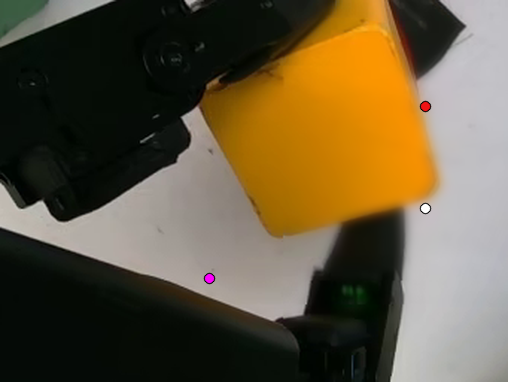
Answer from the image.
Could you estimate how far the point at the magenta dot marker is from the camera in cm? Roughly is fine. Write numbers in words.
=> Thirty-two centimetres.
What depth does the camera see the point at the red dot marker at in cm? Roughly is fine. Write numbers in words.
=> Twenty-five centimetres.
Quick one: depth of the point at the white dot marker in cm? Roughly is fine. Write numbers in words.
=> Twenty-eight centimetres.
